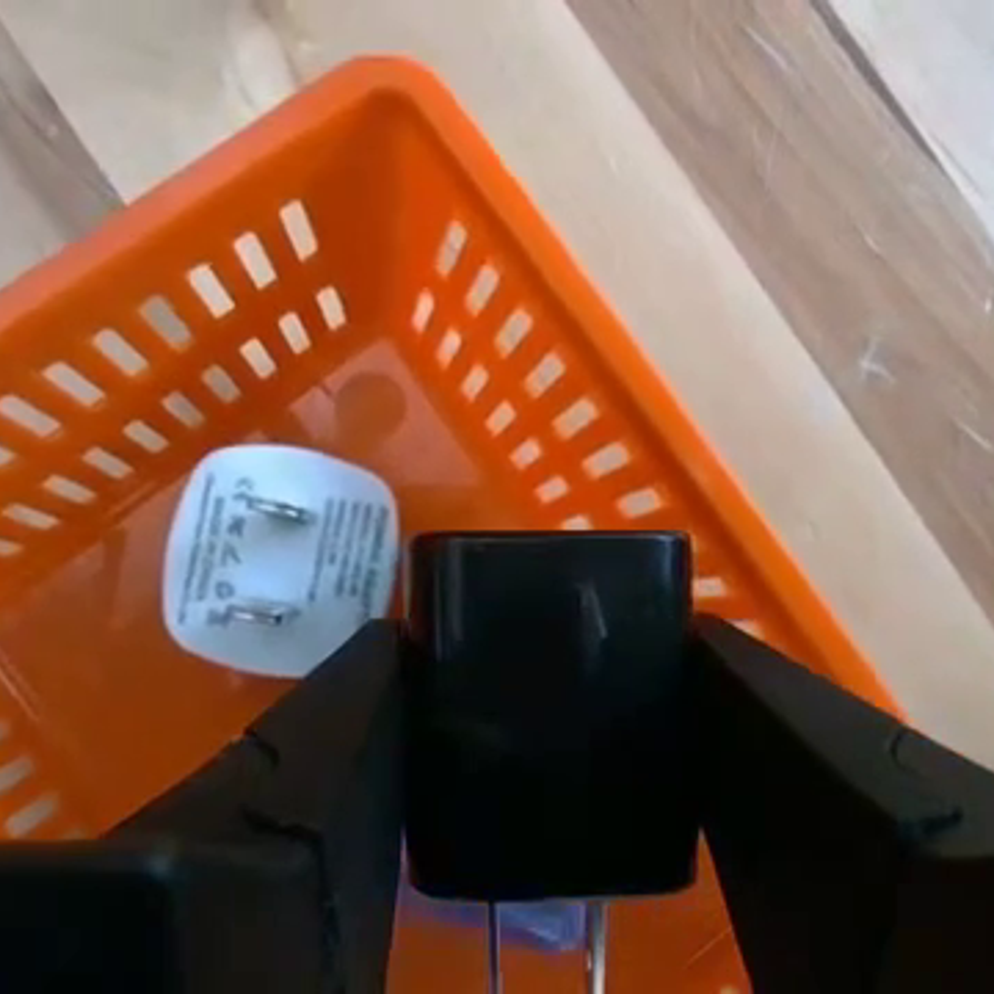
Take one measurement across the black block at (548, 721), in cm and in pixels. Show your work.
Physical size ≈ 3.9 cm
Opposite edges: (545, 532), (552, 899)
Apparent size = √((552 - 545)² + (899 - 532)²) = 367 px
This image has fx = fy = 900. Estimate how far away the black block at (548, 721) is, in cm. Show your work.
Depth = focal length · physical size / apparent size = 900 · 3.9 / 367 = 9.6 cm
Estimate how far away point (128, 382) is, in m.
0.122
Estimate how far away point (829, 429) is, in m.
0.168
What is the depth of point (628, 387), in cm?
10.3
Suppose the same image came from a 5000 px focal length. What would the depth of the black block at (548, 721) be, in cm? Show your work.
Depth = focal length · physical size / apparent size = 5000 · 3.9 / 367 = 53.1 cm
